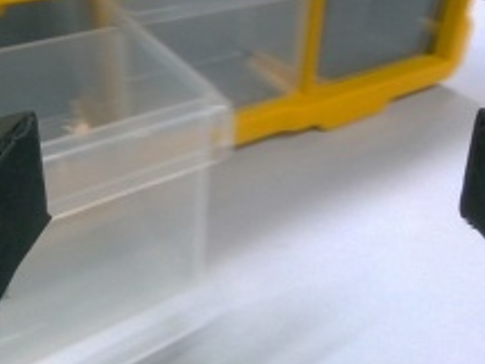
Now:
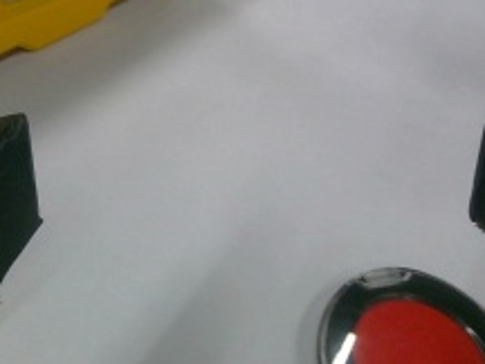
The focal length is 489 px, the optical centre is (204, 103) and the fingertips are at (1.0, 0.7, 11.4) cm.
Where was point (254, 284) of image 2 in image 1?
out of view
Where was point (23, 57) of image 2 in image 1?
[315, 135]
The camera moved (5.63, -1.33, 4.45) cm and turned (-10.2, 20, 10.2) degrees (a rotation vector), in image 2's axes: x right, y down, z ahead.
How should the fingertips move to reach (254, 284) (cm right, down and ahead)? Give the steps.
Same point in image 1: out of view, so can't triangulate
Depth by eye ≈ 17.1 cm
Right of the camera = (x - centre x) · depth / focal length = (254 - 204) · 17.1 / 489 = 1.7 cm
Down from the camera = (y - centre y) · depth / focal length = (284 - 103) · 17.1 / 489 = 6.3 cm
Offset = (right, down, depth) - fingertips = (1.7, 6.3, 17.1) - (1.0, 0.7, 11.4) = (0.7, 5.6, 5.7) cm
Is that point where the fingertips would close? no
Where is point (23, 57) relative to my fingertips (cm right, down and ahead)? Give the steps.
Same point in image 1: (315, 135)
Lens distortion: small
Without the rotation = (315, 135) rotated by (10.2, -20, -10.2) degrees = (139, 43)
Parallax in x = 139 - 23 = 116 px
Pixels from centre = 139 - 204 = -65 px
Depth = (focal length · move right - pixels from centre · move ahead) / parallax = (489 · 5.63 - (-65) · 4.45) / 116 = (2753.07 - (-289.25)) / 116 = 3042.32 / 116 = 26.2 cm
Right of the camera = (x - centre x) · depth / focal length = (23 - 204) · 26.2 / 489 = -9.7 cm
Down from the camera = (y - centre y) · depth / focal length = (57 - 103) · 26.2 / 489 = -2.5 cm
Offset = (right, down, depth) - fingertips = (-9.7, -2.5, 26.2) - (1.0, 0.7, 11.4) = (-10.7, -3.2, 14.8) cm
Is that point where the fingertips would close? no
